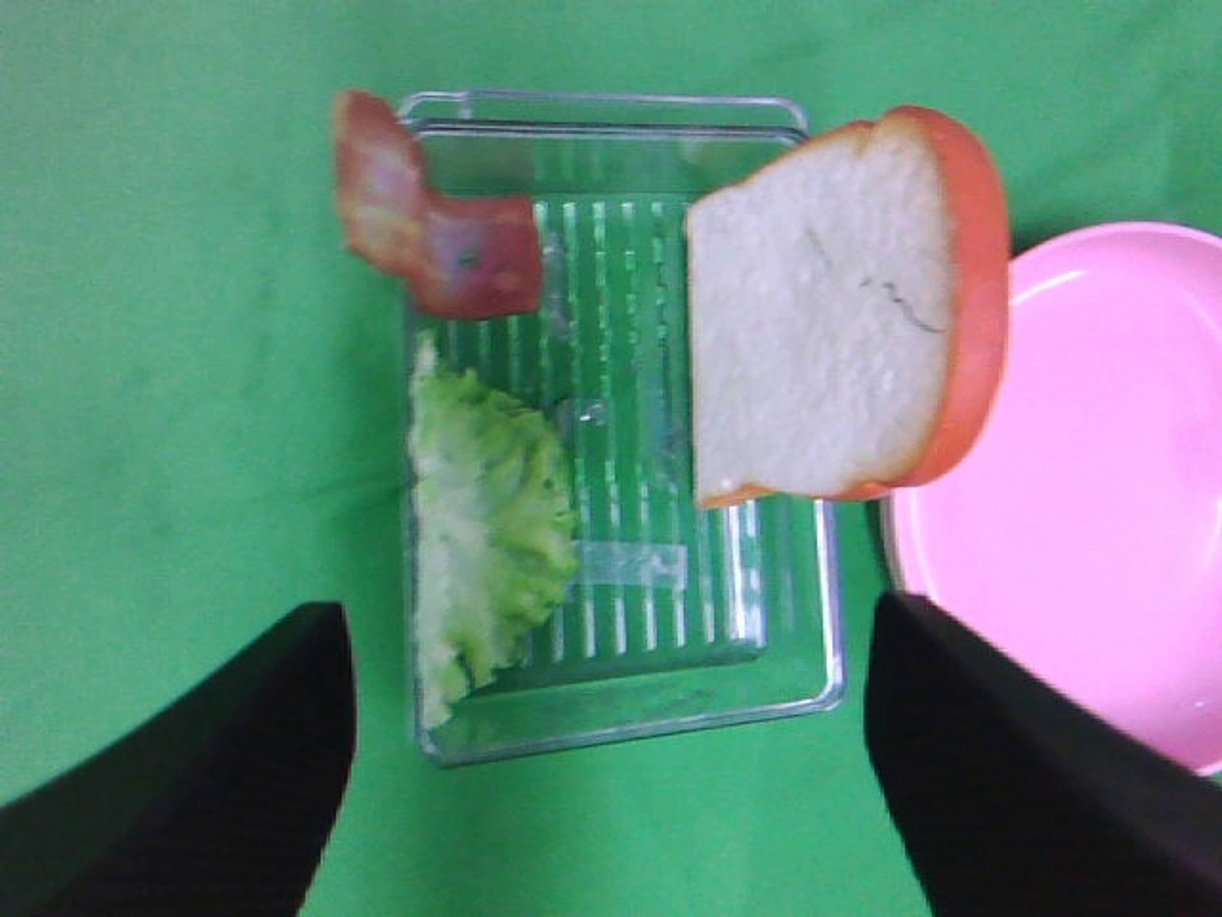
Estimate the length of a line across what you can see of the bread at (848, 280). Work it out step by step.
Actual span ~ 10.3 cm
Endpoints: (843, 127), (857, 497)
Span in pixels = sqrt((857 - 843)**2 + (497 - 127)**2) = 370 px
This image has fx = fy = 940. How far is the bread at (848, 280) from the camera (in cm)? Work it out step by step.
Depth = focal length * actual span / span in pixels = 940 * 10.3 / 370 = 26.2 cm
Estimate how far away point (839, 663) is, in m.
0.30
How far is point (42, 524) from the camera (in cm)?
29.6
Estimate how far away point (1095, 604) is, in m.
0.37
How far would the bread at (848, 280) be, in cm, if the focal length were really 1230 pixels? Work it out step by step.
Depth = focal length * actual span / span in pixels = 1230 * 10.3 / 370 = 34.2 cm
